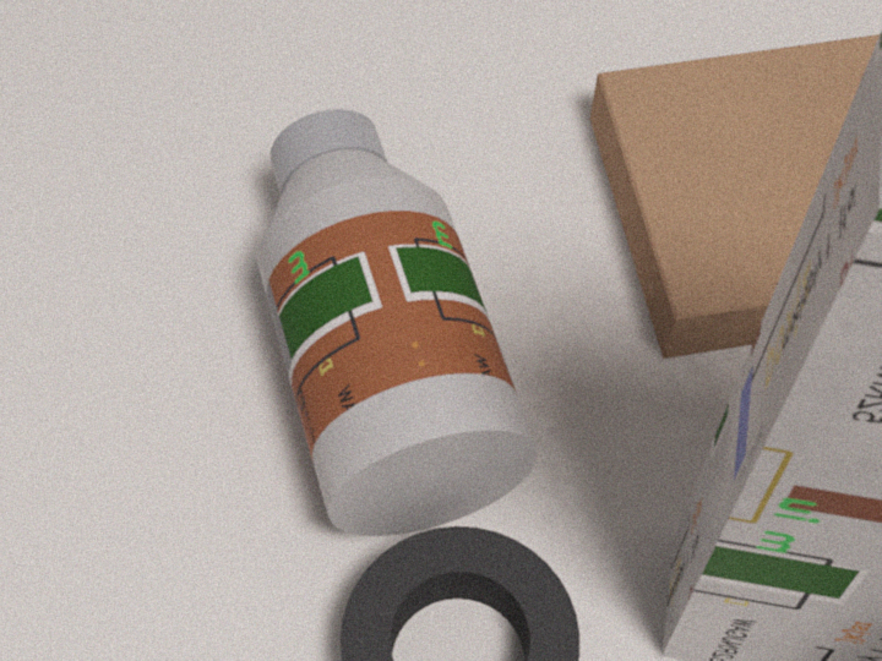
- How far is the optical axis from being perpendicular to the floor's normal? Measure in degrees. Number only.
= 60
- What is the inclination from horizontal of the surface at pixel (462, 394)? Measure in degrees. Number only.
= 22
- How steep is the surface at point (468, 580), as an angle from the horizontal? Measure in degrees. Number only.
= 90
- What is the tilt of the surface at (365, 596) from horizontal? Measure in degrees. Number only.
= 0
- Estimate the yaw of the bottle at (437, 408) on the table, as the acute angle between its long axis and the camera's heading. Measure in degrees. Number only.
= 18
